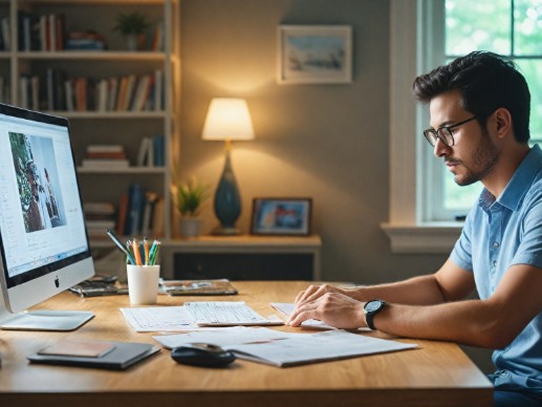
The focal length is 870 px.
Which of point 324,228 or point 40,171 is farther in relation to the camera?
point 324,228

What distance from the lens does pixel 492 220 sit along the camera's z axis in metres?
1.89

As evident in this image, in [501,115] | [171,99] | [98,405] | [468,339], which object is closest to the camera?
[98,405]

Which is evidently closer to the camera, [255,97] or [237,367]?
[237,367]

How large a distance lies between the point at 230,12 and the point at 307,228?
107cm

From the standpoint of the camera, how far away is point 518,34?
4080 mm

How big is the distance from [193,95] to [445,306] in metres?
2.65

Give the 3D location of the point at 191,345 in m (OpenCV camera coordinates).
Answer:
(-0.13, 0.23, 1.39)

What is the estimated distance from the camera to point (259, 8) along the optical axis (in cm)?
404

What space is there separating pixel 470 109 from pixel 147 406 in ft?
3.42

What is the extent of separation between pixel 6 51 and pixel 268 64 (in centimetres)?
118

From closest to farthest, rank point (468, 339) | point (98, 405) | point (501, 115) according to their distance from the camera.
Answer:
point (98, 405)
point (468, 339)
point (501, 115)

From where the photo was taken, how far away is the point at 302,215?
13.1ft

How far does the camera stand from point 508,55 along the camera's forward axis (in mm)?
4089

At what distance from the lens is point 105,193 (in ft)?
13.6

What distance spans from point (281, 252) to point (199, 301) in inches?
64.5

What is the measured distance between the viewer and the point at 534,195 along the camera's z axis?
68.8 inches

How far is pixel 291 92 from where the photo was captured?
13.3ft

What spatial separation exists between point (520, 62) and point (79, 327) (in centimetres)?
296

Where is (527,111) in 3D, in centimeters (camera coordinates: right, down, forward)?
(57, -21, 193)

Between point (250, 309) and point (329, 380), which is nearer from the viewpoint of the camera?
point (329, 380)

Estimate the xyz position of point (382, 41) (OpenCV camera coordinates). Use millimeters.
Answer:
(518, -755, 4025)

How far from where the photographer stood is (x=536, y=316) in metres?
1.69
